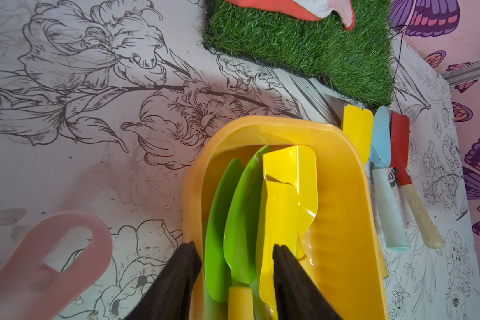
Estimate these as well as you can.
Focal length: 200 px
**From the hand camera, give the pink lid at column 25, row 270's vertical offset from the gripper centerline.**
down 1.5 centimeters

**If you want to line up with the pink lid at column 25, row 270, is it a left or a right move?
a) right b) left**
b

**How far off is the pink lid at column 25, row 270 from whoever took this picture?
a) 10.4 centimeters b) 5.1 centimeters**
a

